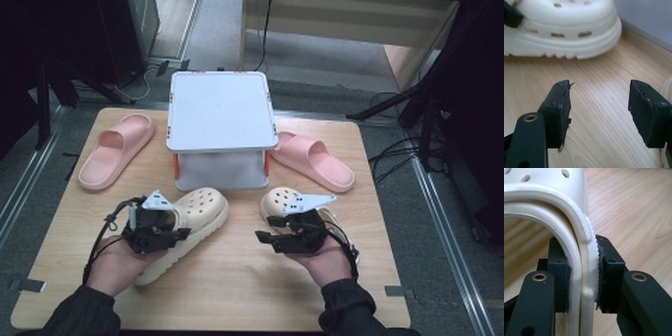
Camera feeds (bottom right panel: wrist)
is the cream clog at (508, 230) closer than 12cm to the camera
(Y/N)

N.

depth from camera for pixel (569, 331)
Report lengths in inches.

Approximately 3.5in.

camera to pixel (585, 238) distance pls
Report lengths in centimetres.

Approximately 8.6cm.

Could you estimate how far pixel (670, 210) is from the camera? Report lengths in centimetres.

Approximately 25.9cm.

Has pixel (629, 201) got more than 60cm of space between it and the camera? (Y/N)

N.

